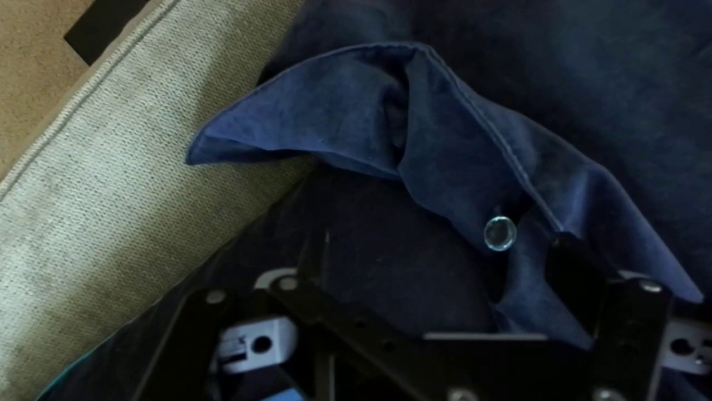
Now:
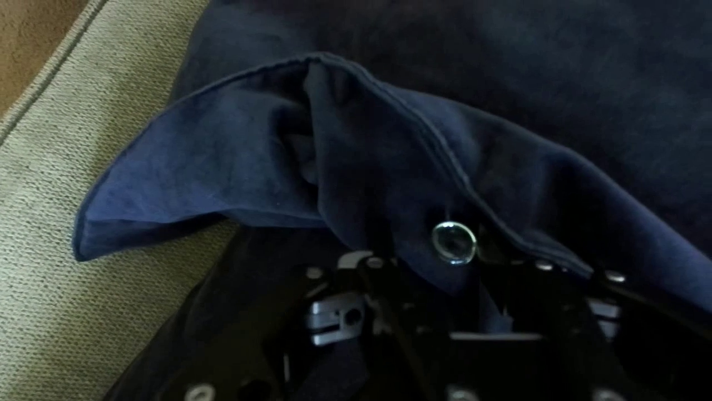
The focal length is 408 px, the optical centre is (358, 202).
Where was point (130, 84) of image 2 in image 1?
[243, 22]
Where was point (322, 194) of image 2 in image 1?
[405, 158]
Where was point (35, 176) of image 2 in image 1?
[155, 85]
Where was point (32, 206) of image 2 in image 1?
[150, 110]
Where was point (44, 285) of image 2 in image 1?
[151, 176]
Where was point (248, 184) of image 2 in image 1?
[351, 137]
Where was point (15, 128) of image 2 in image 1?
[142, 40]
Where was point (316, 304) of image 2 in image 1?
on the gripper
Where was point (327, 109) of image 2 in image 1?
[425, 93]
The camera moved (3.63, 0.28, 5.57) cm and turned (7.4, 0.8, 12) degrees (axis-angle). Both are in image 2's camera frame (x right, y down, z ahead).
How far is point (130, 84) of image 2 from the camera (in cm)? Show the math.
In image 1: (243, 22)
Lens distortion: small
Corrected for the turn = (243, 22) rotated by (-7.4, -0.8, -12) degrees = (214, 108)
Disparity in x = 214 - 130 = 84 px
Pixels from centre = 214 - 358 = -144 px
Depth = (focal length * move right - pixels from centre * move ahead) / disparity = (408 * 3.63 - (-144) * 5.57) / 84 = (1481.04 - (-802.08)) / 84 = 2283.12 / 84 = 27.2 cm
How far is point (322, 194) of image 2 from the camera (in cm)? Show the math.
In image 1: (405, 158)
Lens distortion: small
Corrected for the turn = (405, 158) rotated by (-7.4, -0.8, -12) degrees = (394, 202)
Disparity in x = 394 - 322 = 72 px
Pixels from centre = 394 - 358 = 36 px
Depth = (focal length * move right - pixels from centre * move ahead) / disparity = (408 * 3.63 - 36 * 5.57) / 72 = (1481.04 - 200.52) / 72 = 1280.52 / 72 = 17.8 cm
